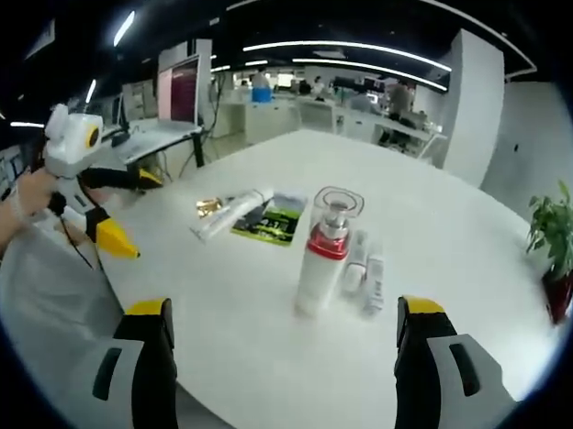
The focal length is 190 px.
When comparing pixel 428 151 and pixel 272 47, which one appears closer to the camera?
pixel 428 151

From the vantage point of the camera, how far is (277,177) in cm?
54.7

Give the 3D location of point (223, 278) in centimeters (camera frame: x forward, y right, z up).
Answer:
(27.4, -9.5, -9.7)

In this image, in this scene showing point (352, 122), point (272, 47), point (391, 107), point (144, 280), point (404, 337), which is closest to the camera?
point (404, 337)

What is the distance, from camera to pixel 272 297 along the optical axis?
254mm

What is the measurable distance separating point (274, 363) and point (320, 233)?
164 mm

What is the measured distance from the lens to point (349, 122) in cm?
206.9

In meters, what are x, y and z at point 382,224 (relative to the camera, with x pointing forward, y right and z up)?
(0.397, 0.213, -0.021)

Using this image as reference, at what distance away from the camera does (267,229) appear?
0.363 m

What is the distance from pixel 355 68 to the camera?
3.381 metres

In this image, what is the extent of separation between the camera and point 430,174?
707 millimetres

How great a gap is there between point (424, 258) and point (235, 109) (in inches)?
141.34

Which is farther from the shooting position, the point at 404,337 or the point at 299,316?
the point at 299,316

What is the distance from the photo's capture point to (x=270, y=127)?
2.531m

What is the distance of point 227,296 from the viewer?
0.249 m

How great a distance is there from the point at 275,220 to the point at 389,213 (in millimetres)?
281

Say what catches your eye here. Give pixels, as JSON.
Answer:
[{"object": "round white table", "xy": [454, 269]}]

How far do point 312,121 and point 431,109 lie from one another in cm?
380.2
